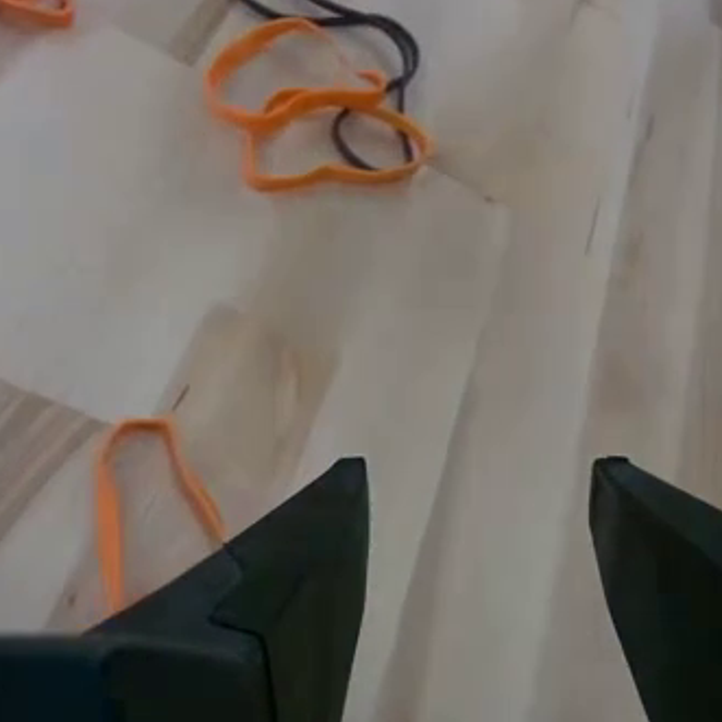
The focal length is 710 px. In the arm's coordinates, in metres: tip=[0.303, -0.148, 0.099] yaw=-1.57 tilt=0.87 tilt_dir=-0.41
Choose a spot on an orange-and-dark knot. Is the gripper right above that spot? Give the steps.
Orange-and-dark knot: at (315, 107)
Spot straight below the gripper: (292, 578)
Error right in the image: about -0.006 m, after correcting for the viewing angle (in raw pixels, the point is right of the landing spot)
Error up in the image: about 0.167 m
Image right, in the arm's axes = (cos(yaw), sin(yaw)) = (cos(-1.57), sin(-1.57)) = (0.001, -1.000)
Image up, in the arm's axes = (-sin(yaw), cos(yaw)) = (1.000, 0.001)
Move = error right * image right + error up * image up = -0.006 * (0.001, -1.000) + 0.167 * (1.000, 0.001) = (0.167, 0.006) m
Target = tip + move = (0.303, -0.148) + (0.167, 0.006) = (0.470, -0.142) m
Length of the move = sqrt(0.167^2 + 0.006^2) = 0.167 m
Lined up (within 0.02 m)? 0.167 >= 0.02, so no
